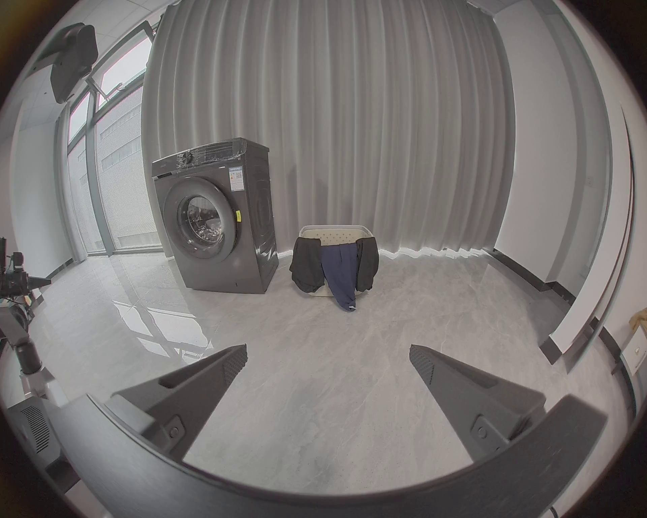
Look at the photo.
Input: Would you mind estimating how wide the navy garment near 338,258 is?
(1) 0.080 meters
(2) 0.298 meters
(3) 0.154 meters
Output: (3) 0.154 meters
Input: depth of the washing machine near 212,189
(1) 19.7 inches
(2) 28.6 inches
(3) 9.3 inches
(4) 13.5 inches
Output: (2) 28.6 inches
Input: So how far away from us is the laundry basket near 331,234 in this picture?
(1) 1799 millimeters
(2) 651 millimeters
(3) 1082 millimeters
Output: (3) 1082 millimeters
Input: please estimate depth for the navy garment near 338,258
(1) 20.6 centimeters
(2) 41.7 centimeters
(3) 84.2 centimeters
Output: (3) 84.2 centimeters
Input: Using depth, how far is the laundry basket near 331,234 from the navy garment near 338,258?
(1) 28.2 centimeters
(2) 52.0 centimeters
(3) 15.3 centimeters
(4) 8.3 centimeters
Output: (1) 28.2 centimeters
